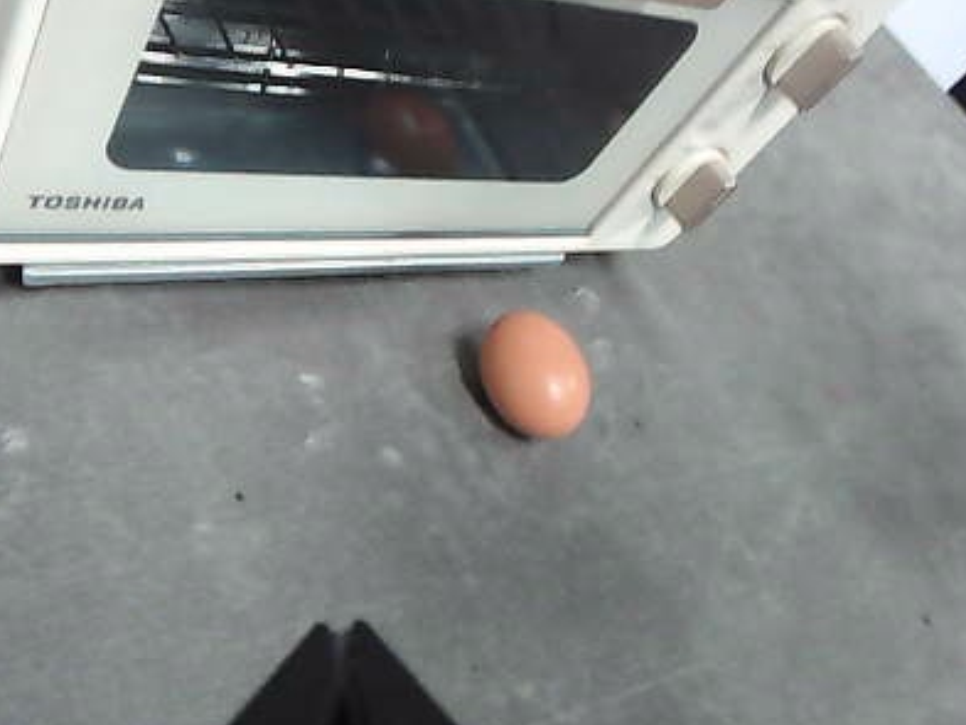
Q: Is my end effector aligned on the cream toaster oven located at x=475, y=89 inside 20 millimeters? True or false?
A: False.
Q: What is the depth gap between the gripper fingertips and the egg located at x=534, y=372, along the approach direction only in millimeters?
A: 338 millimeters.
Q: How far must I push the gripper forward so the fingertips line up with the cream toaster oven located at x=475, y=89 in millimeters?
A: 325 millimeters.
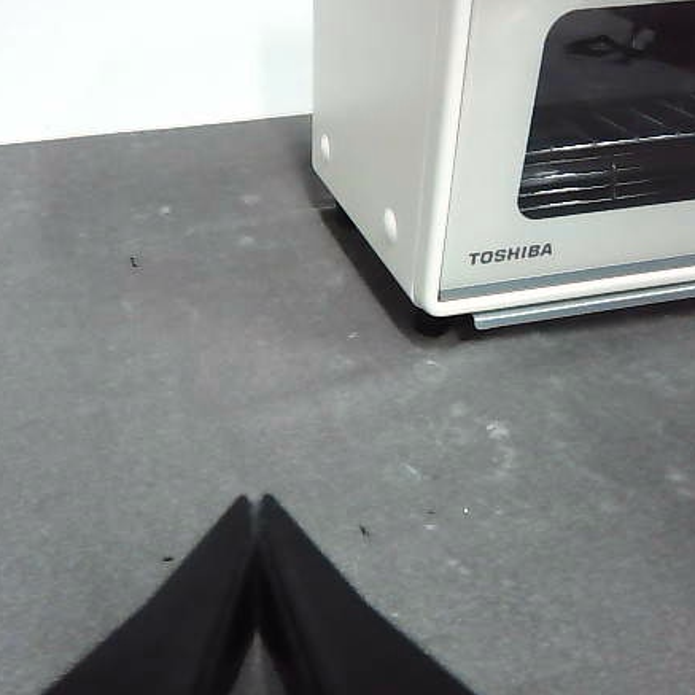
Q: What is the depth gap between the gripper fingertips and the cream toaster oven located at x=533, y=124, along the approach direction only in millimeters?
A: 217 millimeters.
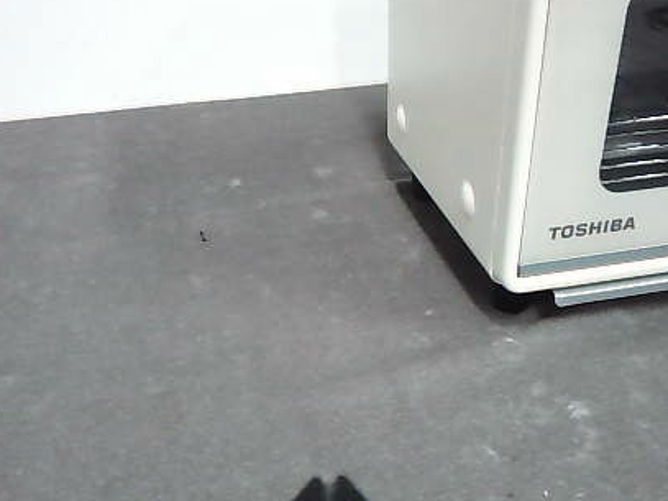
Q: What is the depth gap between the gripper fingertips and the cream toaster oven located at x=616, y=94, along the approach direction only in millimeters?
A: 217 millimeters.
